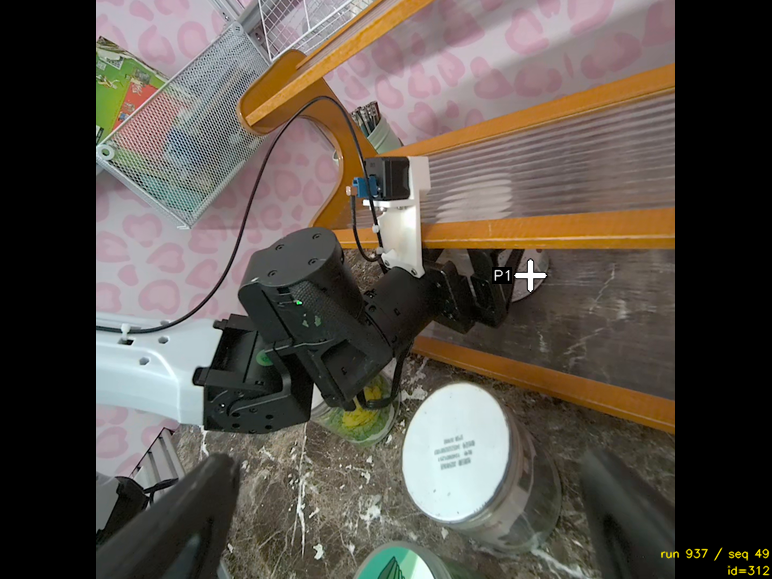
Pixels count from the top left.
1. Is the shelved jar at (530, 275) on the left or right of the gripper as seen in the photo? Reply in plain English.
Hmm, right.
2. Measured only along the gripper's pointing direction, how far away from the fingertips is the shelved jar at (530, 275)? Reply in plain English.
30.1 centimeters from the fingertips.
